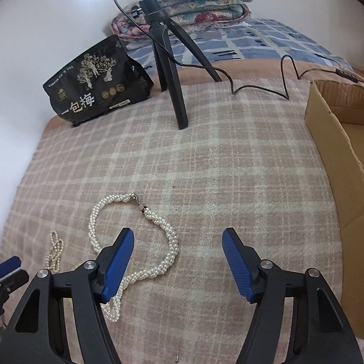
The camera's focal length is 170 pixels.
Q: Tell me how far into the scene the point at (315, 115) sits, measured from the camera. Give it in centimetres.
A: Depth: 13.4 centimeters.
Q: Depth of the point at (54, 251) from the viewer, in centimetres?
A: Estimated at 18.6 centimeters.
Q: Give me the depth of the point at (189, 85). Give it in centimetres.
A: 28.2 centimeters.
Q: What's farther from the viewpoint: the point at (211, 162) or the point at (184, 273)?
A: The point at (211, 162), by depth.
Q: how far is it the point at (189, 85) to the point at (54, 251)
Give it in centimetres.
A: Roughly 35.6 centimeters.
